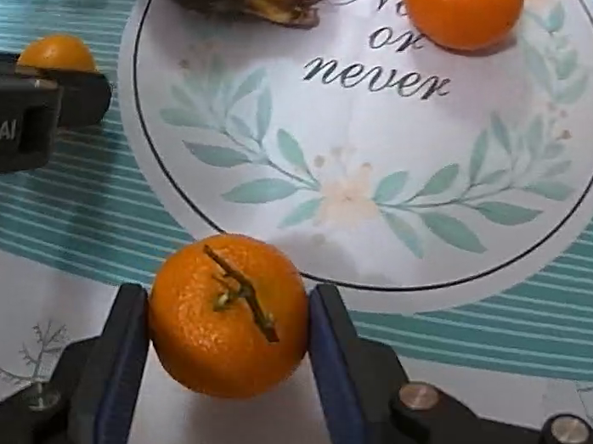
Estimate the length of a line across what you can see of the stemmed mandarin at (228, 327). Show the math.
Physical size: about 3.8 cm
Edges: (228, 233), (228, 399)
Size in pixels = 399 - 233 = 166 px
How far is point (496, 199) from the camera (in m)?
0.155
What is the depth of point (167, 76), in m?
0.194
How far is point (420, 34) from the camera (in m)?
0.185
